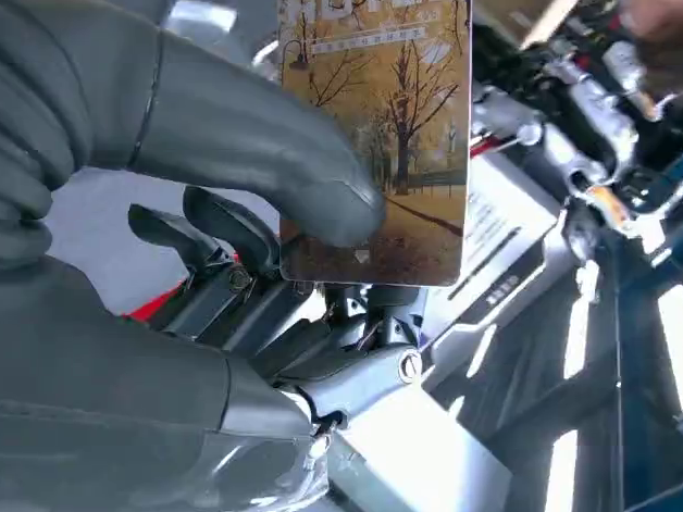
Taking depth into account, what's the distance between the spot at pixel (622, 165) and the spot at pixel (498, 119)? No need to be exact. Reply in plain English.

They're about 2 feet apart.

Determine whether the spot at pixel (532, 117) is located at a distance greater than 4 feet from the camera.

yes

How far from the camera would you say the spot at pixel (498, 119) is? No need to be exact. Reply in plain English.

The camera is 6 feet from the spot at pixel (498, 119).

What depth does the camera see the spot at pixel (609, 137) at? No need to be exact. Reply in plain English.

The camera is 6 feet from the spot at pixel (609, 137).

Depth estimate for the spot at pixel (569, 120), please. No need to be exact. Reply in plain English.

About 6 feet.

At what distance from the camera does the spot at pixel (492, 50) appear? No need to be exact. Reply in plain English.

Roughly 6 feet.

